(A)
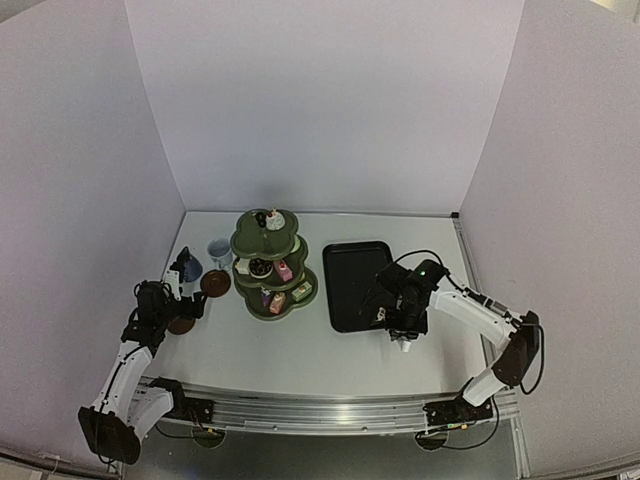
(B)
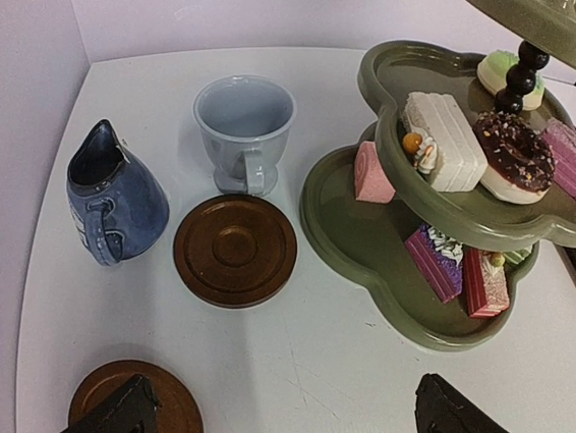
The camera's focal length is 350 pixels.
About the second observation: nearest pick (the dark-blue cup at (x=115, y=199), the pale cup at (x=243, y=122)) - the dark-blue cup
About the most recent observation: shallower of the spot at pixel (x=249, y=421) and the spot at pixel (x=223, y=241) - the spot at pixel (x=249, y=421)
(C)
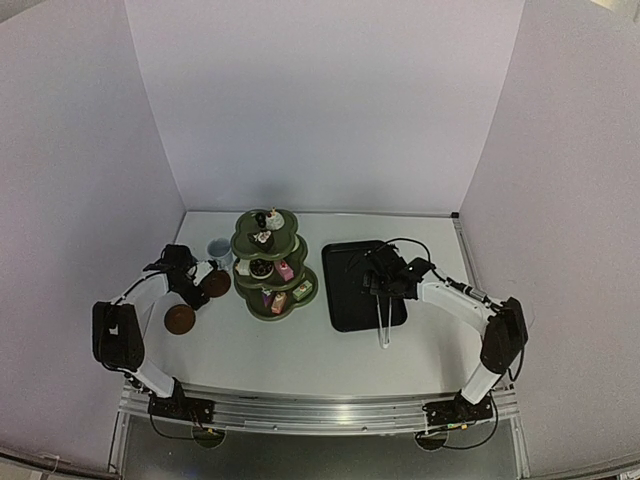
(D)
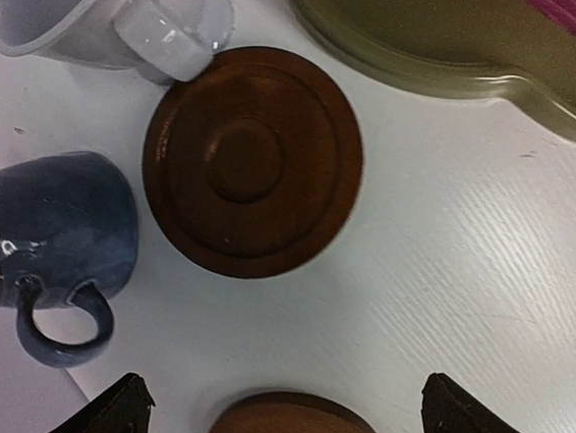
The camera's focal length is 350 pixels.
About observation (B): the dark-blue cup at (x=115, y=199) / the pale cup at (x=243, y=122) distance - 143 millimeters
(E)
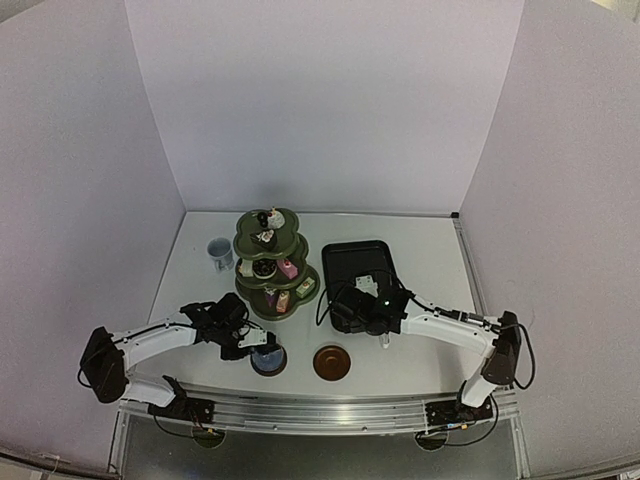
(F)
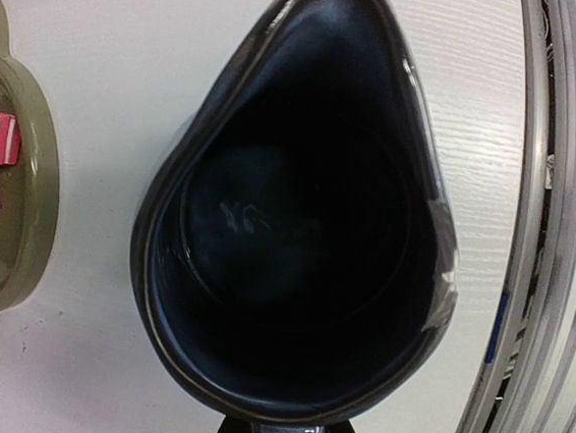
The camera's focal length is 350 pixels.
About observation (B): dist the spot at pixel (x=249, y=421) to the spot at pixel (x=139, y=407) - 183 millimeters
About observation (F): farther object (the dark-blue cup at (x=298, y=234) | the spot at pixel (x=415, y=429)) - the spot at pixel (x=415, y=429)
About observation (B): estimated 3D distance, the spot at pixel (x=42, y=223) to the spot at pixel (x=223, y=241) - 202 millimeters
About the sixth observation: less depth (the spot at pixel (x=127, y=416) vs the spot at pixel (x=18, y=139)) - the spot at pixel (x=18, y=139)
